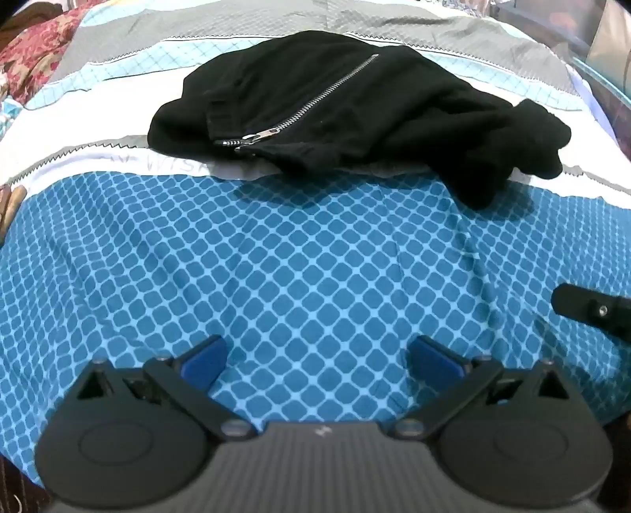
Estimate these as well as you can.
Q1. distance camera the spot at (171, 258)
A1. 0.153 m

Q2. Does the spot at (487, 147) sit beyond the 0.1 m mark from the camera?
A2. yes

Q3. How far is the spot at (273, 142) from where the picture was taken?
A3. 0.176 m

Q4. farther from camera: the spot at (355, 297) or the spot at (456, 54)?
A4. the spot at (456, 54)

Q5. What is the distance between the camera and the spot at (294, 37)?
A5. 0.213 m

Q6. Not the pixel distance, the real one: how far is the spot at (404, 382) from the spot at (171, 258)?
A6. 0.140 m

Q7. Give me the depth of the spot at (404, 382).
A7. 0.125 m

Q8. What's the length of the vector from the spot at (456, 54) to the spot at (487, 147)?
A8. 0.456 m

